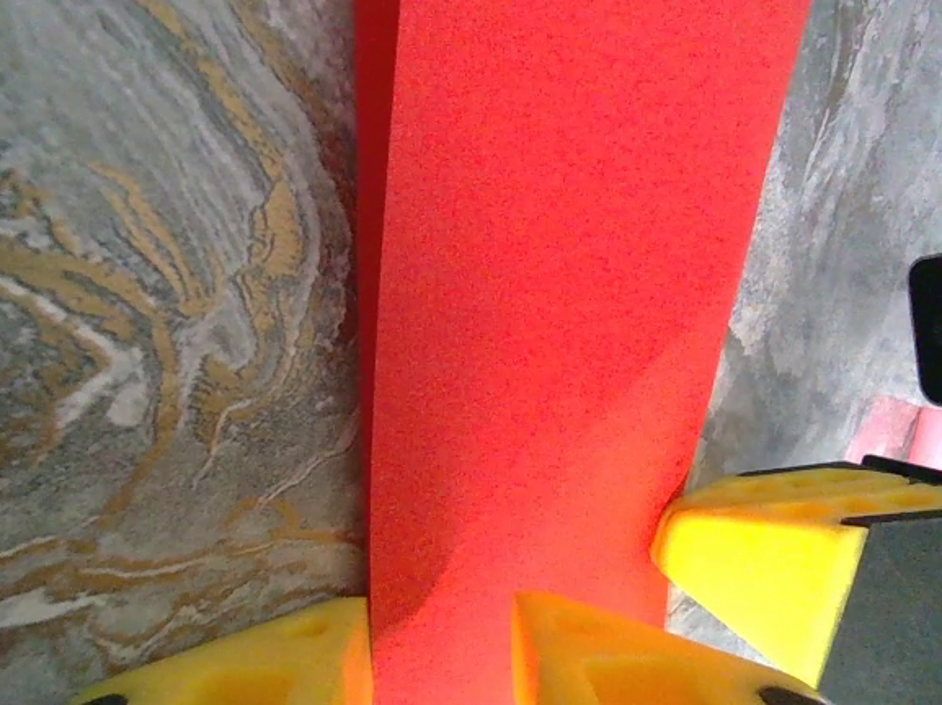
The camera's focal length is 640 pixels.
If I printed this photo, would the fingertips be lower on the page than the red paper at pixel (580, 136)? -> Yes
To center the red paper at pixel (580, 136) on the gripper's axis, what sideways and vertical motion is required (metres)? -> 0.021 m to the right, 0.064 m up
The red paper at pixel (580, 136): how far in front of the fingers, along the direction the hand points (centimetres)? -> Around 3.1 cm
